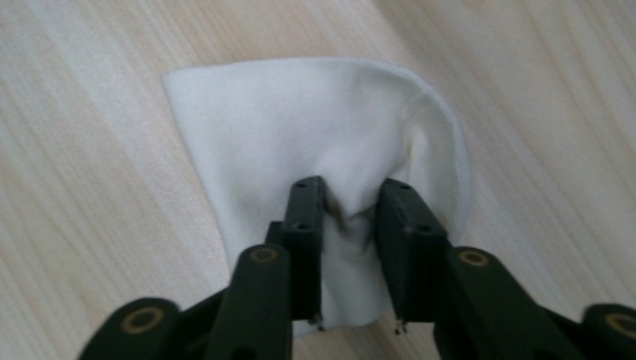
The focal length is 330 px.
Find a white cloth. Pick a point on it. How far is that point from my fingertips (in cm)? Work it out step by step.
Where the fingertips would meet: pixel (343, 199), depth ≈ 11.2 cm
White cloth: pixel (341, 119), depth ≈ 9.4 cm
Forward = object depth − fingertip depth = 9.4 − 11.2 = -1.8 cm
Right of the fingertips ≈ -0.2 cm
Down from the fingertips ≈ -2.4 cm
Total distance = √(forward² + right² + down²) = √((-1.8)² + (-0.2)² + (-2.4)²) = 3.0 cm
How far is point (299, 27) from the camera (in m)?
0.113
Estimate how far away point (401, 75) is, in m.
0.097
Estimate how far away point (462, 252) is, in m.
0.068
